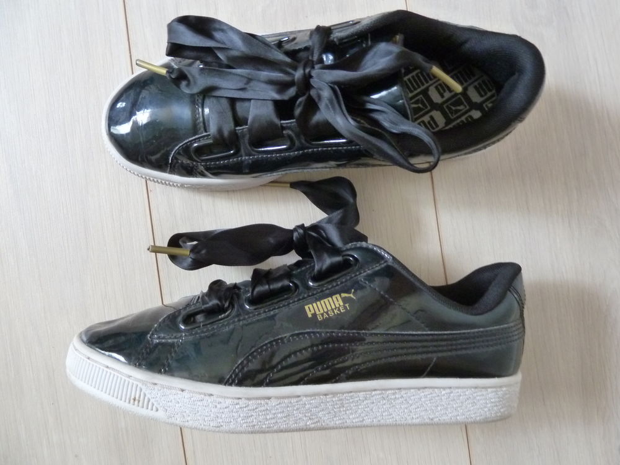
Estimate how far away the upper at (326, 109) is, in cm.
26.1
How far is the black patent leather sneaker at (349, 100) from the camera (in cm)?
26.1
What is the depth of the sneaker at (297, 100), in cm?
26.1
